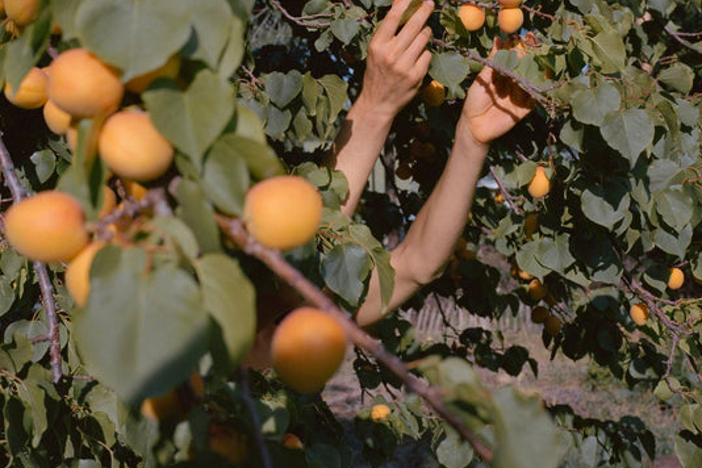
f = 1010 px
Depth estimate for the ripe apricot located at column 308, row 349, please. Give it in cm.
56.0 cm

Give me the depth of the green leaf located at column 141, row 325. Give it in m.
0.517 m

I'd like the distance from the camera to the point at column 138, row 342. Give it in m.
0.515 m

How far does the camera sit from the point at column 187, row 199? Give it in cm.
54.4 cm

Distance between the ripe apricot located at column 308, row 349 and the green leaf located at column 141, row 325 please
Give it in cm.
10.0 cm

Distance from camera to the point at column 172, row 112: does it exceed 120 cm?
no

